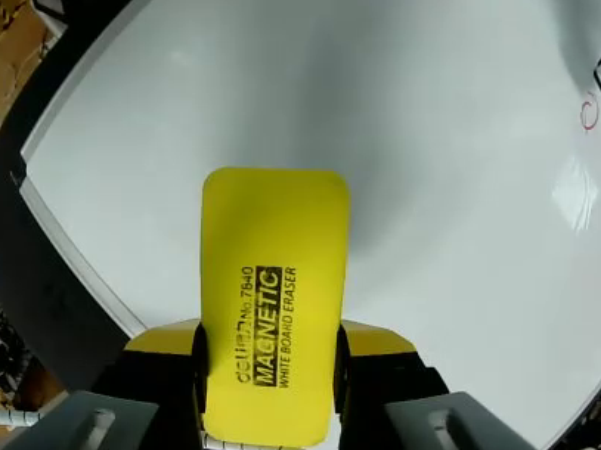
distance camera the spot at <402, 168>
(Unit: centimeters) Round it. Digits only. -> 17
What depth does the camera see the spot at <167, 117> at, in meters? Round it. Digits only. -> 0.17
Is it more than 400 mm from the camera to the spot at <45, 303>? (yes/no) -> no
